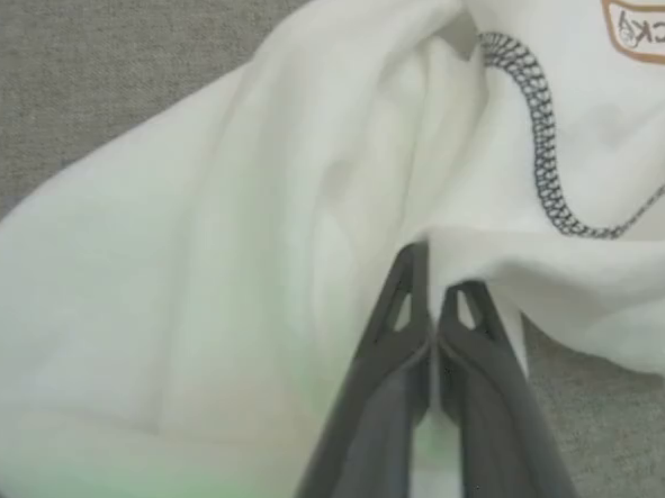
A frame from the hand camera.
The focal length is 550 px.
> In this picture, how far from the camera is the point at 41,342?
It's about 0.131m away.
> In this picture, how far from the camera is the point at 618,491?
It's about 0.124m away.
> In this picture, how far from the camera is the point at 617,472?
It's about 0.125m away.
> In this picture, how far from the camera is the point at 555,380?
It's about 0.130m away.
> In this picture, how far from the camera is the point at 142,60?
It's about 0.152m away.
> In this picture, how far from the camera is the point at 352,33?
It's about 0.140m away.
